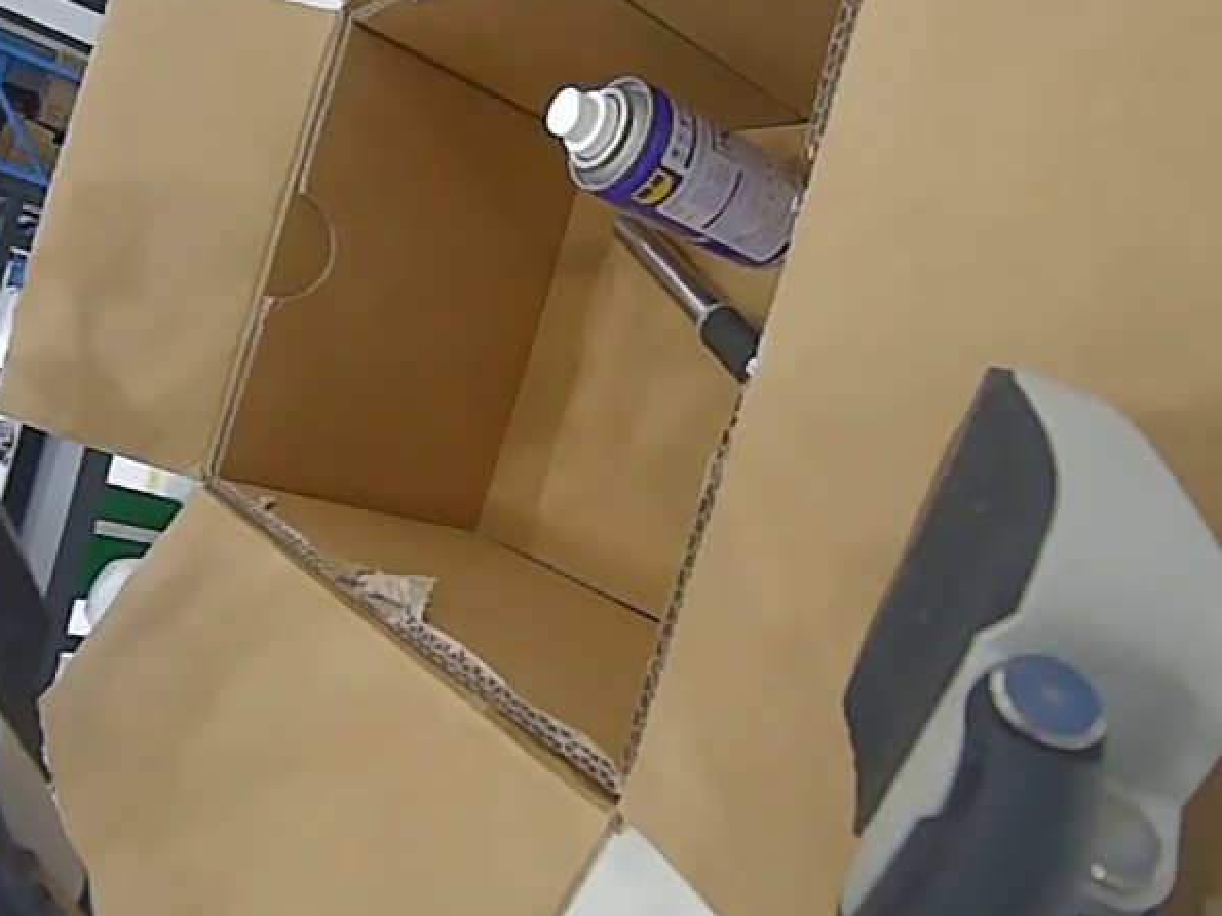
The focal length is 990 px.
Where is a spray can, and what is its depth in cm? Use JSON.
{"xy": [637, 144], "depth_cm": 34.9}
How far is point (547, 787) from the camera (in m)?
0.219
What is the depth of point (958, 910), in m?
0.066
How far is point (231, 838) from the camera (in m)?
0.283
